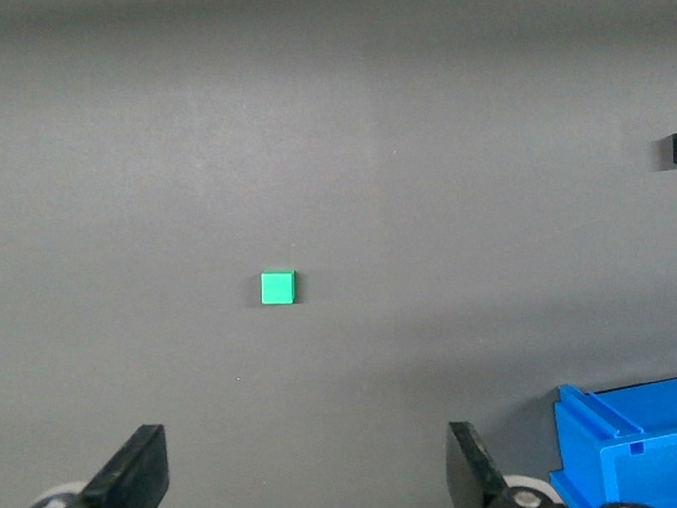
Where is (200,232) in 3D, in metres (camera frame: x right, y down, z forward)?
(-0.168, -0.025, 0.585)

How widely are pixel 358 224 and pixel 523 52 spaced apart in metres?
0.279

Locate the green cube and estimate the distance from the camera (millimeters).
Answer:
(278, 288), 569 millimeters

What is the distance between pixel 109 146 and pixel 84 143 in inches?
1.17

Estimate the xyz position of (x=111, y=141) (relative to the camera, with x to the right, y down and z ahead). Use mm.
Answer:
(-271, -134, 576)

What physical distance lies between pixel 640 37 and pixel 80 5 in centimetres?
65.4

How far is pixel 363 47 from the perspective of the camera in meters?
0.569

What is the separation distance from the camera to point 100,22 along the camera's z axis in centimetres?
56.6

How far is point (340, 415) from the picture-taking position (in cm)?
60.3

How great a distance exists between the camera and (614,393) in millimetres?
585

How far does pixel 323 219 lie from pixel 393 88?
0.574 ft

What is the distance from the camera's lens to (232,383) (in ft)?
1.967

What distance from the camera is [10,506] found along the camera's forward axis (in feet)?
2.007

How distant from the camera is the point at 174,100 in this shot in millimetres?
573

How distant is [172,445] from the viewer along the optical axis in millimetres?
606

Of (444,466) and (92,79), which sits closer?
(92,79)
